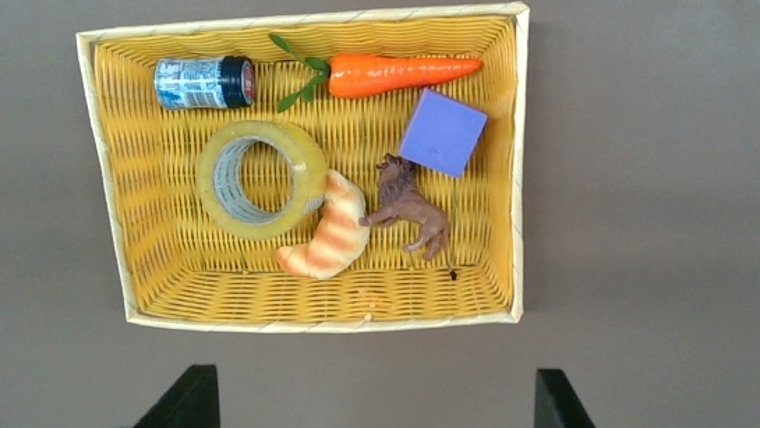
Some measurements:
For the yellow basket at pixel (188,276), the width is 0.38 m.
For the purple block at pixel (444,130), the width is 0.06 m.
For the tape at pixel (226,202), the width is 0.12 m.
Of the two, the purple block at pixel (444,130) and the yellow basket at pixel (188,276), the farther is the yellow basket.
The actual distance between the tape at pixel (226,202) and the yellow basket at pixel (188,276) is close to 0.12 m.
From where the picture was taken, the tape at pixel (226,202) is about 0.51 m away.
